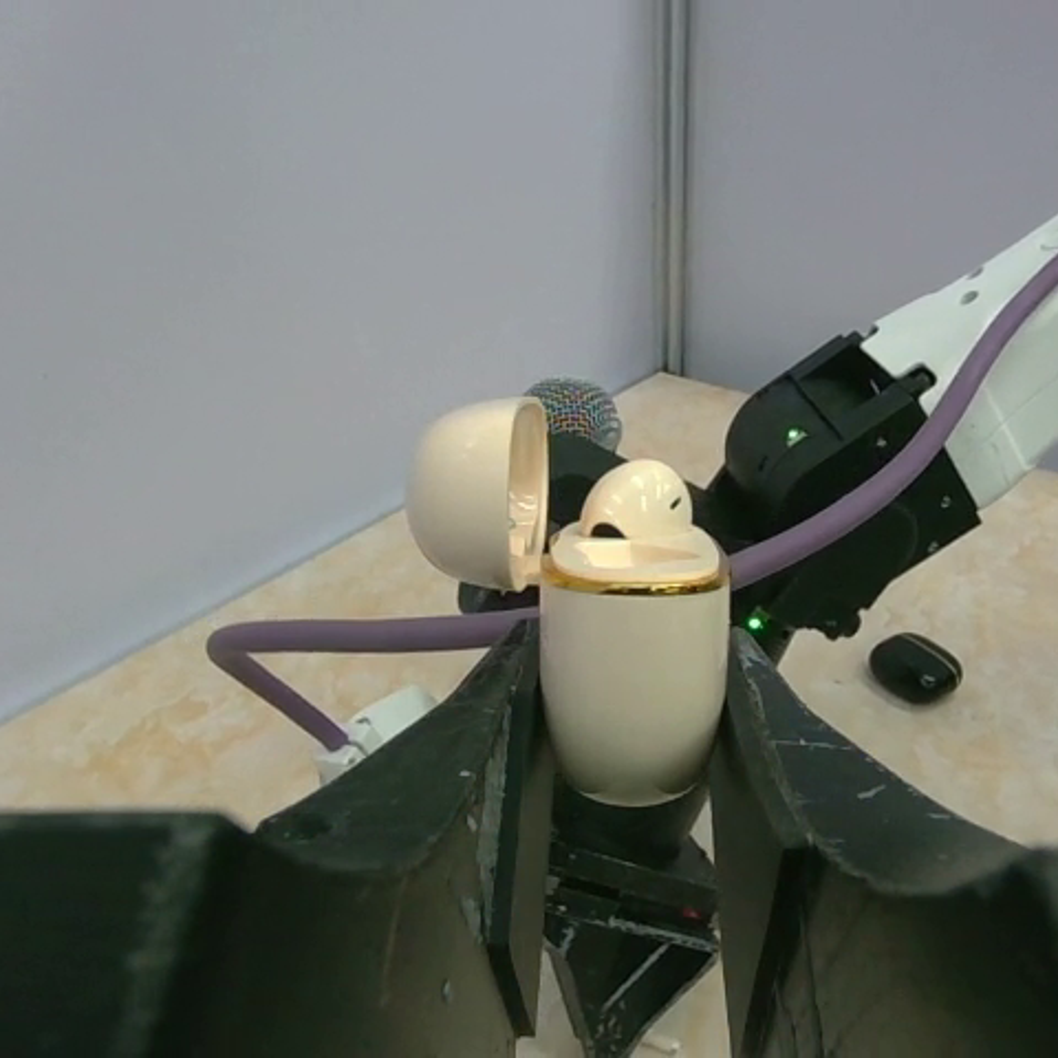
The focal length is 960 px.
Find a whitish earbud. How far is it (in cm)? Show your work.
Location: (635, 508)
Opposite edges: (587, 499), (688, 499)
Size in pixels = 688 - 587 = 101 px
Physical size ≈ 1.2 cm
Distance = focal length * physical size / size in pixels = 960 * 1.2 / 101 = 11.4 cm
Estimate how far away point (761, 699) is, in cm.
10.8
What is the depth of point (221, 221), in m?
0.642
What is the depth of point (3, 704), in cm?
60.7
